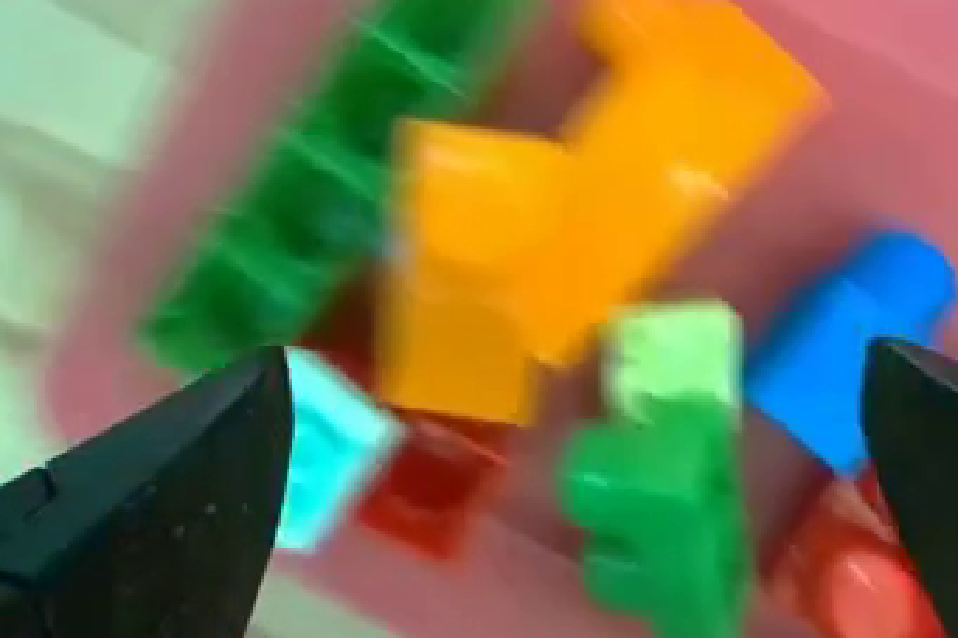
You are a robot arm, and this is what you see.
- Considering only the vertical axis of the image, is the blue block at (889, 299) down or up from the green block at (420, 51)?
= down
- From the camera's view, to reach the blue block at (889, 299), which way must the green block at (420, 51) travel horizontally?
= right
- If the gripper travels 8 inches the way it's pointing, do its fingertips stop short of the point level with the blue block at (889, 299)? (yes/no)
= no
